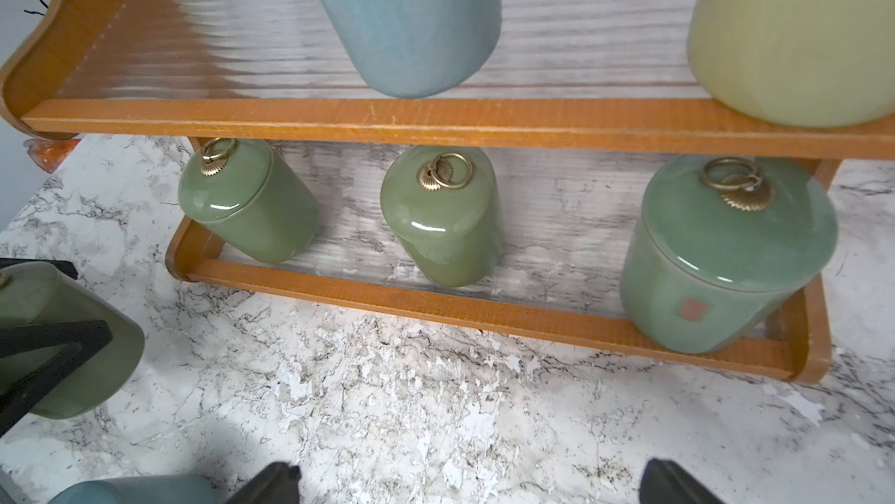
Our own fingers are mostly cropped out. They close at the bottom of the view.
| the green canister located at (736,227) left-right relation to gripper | right |
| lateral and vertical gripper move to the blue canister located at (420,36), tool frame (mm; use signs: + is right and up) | [-17, 102] |
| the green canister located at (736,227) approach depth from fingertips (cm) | 9.2 |
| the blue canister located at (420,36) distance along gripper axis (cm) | 10.5 |
